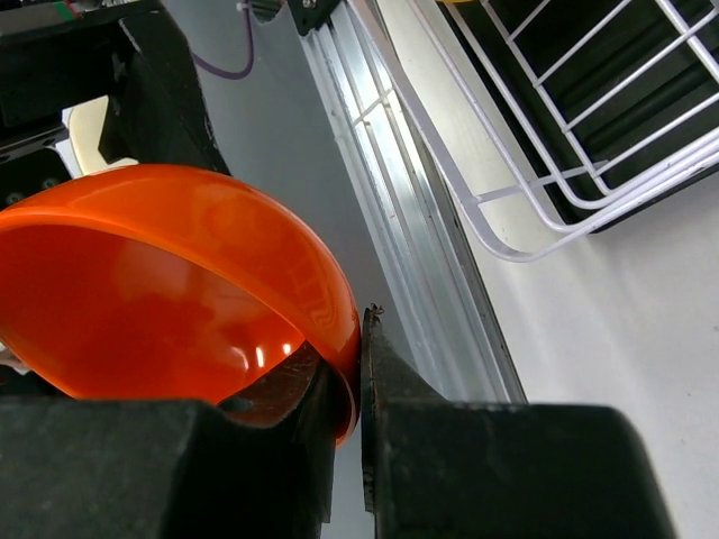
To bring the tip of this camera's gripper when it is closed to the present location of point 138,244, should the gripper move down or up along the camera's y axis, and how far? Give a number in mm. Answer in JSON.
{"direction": "up", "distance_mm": 26}

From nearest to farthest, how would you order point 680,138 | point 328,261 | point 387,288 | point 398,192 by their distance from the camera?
point 328,261, point 680,138, point 398,192, point 387,288

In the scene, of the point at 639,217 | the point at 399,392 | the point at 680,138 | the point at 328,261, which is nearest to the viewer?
the point at 399,392

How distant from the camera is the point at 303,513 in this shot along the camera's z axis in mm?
69

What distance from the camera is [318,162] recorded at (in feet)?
1.562

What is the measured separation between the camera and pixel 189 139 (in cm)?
15.6

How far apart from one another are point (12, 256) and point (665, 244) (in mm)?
304

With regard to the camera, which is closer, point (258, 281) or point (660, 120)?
point (258, 281)

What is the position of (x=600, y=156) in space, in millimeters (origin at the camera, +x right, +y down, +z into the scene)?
(122, -58, 230)

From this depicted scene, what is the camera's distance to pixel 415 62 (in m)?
0.359

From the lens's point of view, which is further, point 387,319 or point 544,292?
point 387,319

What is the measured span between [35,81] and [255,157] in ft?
1.407

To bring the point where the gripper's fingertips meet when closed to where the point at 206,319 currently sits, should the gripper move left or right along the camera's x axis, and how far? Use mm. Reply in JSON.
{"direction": "left", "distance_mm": 56}

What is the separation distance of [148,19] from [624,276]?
28.4 cm

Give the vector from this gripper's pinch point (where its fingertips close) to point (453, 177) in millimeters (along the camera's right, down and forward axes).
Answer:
(40, -55, 32)

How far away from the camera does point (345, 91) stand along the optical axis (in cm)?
42.5

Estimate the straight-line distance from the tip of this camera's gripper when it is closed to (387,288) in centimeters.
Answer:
28.7

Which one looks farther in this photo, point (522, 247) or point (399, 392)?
point (522, 247)

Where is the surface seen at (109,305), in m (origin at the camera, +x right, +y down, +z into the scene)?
(-0.090, 0.014, 0.152)

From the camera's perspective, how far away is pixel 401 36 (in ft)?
1.190

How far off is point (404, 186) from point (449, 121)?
0.233ft

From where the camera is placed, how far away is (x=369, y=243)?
44.2 centimetres

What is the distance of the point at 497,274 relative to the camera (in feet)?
1.128

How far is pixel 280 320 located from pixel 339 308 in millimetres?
60

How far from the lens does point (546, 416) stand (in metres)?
0.033

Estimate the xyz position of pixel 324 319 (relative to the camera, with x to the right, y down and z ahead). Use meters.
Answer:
(-0.010, 0.012, 0.104)

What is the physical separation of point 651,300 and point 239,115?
1.681 feet
